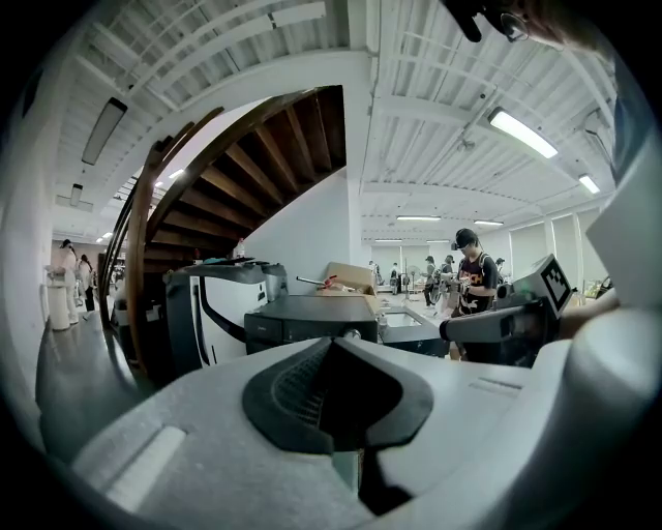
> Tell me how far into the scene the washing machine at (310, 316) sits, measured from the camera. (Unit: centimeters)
66.7 centimeters.
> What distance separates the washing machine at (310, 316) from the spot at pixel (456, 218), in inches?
208.9 inches.
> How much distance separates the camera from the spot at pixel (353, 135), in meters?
1.342 meters.
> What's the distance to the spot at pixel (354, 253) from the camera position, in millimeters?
2340 millimeters.
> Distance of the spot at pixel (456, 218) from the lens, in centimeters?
390.6 centimeters.
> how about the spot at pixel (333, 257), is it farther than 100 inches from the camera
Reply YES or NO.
NO.
